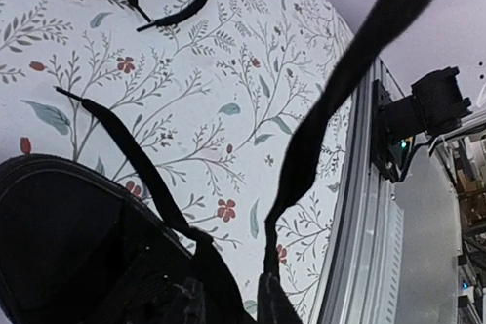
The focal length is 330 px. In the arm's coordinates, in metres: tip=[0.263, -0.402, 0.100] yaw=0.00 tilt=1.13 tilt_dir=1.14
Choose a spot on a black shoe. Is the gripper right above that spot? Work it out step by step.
Black shoe: pixel (80, 263)
Spot straight below the gripper: (150, 289)
Gap right in the image ≈ -0.032 m
Gap up in the image ≈ 0.007 m
Image right, in the arm's axes = (cos(yaw), sin(yaw)) = (cos(0.00), sin(0.00)) = (1.000, 0.000)
Image up, in the arm's axes = (-sin(yaw), cos(yaw)) = (0.000, 1.000)
Move = gap right × image right + gap up × image up = -0.032 × (1.000, 0.000) + 0.007 × (0.000, 1.000) = (-0.032, 0.007) m
New position = tip + move = (0.263, -0.402) + (-0.032, 0.007) = (0.231, -0.395) m
Distance to move = √((-0.032)² + 0.007²) = 0.033 m
Lined up (within 0.02 m)? 0.033 ≥ 0.02, so no
